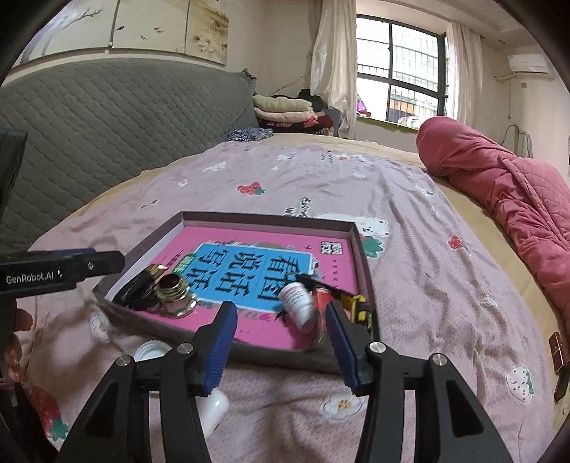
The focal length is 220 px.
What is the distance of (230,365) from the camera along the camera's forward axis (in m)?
0.168

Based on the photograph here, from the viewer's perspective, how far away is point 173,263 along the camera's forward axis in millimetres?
281

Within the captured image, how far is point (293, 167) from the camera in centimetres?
64.5

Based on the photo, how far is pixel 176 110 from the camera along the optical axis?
0.816 m

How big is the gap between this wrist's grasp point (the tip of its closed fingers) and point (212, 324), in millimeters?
49

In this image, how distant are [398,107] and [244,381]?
3.804 meters

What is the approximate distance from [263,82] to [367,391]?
9.383ft

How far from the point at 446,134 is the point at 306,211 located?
750 millimetres

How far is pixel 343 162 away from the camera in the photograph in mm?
728

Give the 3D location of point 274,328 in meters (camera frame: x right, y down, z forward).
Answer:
(-0.008, 0.075, 0.197)

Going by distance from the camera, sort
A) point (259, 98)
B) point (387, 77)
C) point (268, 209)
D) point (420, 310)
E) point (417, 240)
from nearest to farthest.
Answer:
point (420, 310), point (417, 240), point (268, 209), point (259, 98), point (387, 77)

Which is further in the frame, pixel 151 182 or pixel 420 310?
pixel 151 182

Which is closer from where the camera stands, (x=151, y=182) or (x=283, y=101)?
(x=151, y=182)

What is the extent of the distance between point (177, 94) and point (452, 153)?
1.278 metres

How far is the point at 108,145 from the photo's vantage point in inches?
20.62

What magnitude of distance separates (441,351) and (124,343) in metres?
0.340

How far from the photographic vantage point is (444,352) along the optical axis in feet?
0.563

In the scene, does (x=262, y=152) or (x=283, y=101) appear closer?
(x=262, y=152)

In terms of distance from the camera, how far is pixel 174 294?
195 millimetres

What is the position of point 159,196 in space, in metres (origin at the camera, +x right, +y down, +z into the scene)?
(-0.318, -0.136, 0.489)

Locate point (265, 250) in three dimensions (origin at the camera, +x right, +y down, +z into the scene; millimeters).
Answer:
(-24, 2, 308)

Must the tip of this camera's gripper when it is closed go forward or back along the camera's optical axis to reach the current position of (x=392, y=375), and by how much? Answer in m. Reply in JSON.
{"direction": "back", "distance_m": 0.071}

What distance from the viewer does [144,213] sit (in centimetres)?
40.1

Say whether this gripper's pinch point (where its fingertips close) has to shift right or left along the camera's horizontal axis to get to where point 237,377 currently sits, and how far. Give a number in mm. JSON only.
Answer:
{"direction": "left", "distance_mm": 40}

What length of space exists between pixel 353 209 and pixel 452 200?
44.6 cm

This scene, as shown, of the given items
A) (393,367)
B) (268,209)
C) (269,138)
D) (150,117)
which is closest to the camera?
(393,367)

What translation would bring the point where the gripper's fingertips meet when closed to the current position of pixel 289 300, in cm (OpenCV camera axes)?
(0.5, 1.1, 7.2)
